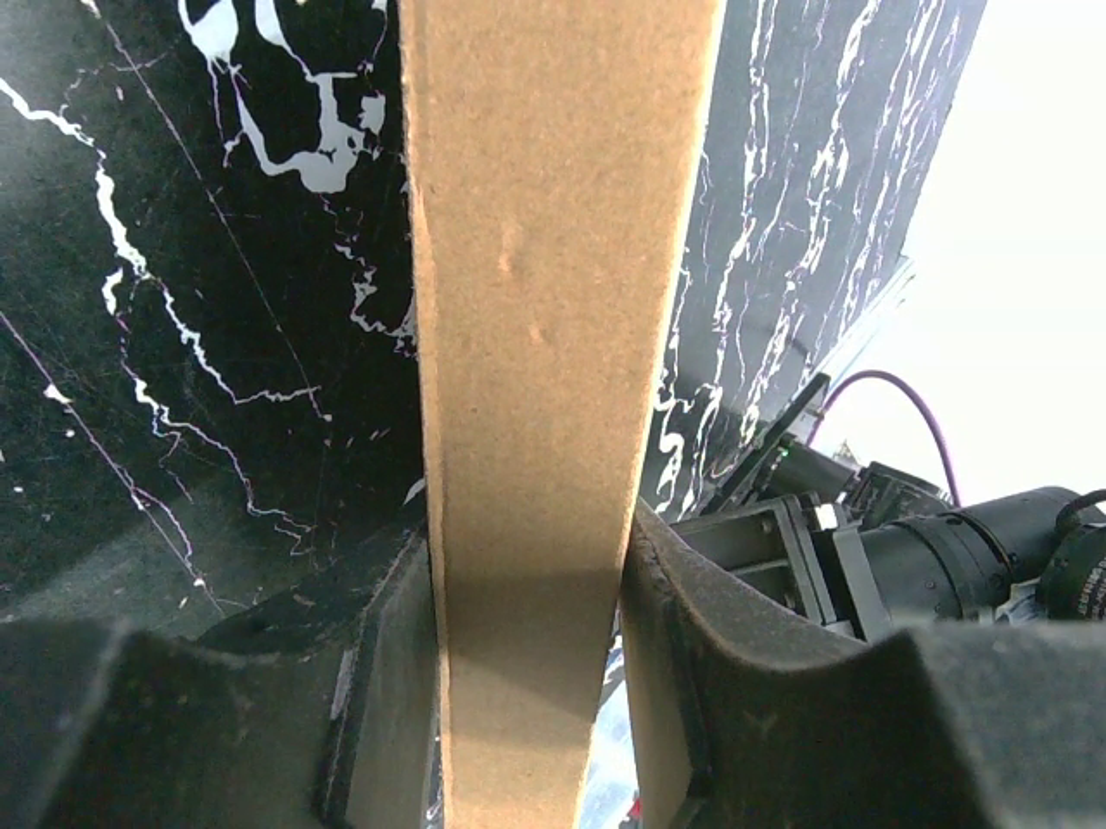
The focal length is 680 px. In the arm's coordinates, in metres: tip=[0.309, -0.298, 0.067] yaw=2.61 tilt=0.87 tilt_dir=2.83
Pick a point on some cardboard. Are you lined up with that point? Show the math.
Cardboard: pixel (559, 113)
Going straight down, the gripper lands at: (378, 404)
Offset right in the picture ≈ -0.018 m (measured in the arm's xy plane; from this camera angle, the point appears right of the landing spot)
Offset up in the picture ≈ 0.089 m
Picture right, in the arm's axes = (cos(yaw), sin(yaw)) = (cos(2.61), sin(2.61)) = (-0.862, 0.507)
Picture up, in the arm's axes = (-sin(yaw), cos(yaw)) = (-0.507, -0.862)
Move = offset right × picture right + offset up × picture up = -0.018 × (-0.862, 0.507) + 0.089 × (-0.507, -0.862) = (-0.030, -0.086) m
Target = tip + move = (0.309, -0.298) + (-0.030, -0.086) = (0.279, -0.384) m
Length of the move = √((-0.030)² + (-0.086)²) = 0.091 m
Lined up (within 0.02 m)? 0.091 ≥ 0.02, so no
